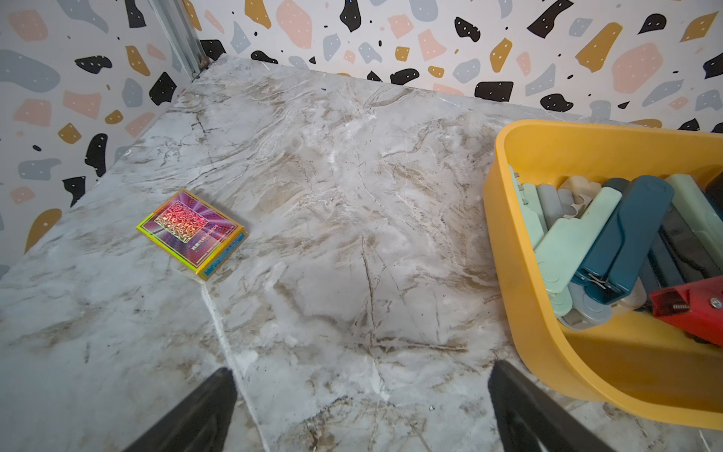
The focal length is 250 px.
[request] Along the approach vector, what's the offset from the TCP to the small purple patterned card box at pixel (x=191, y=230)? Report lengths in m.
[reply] 0.163
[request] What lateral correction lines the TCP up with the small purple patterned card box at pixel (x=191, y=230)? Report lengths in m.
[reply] left by 0.164
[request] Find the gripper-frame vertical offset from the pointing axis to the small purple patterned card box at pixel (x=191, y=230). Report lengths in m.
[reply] down by 0.021
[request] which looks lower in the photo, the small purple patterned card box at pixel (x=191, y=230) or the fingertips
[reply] the fingertips
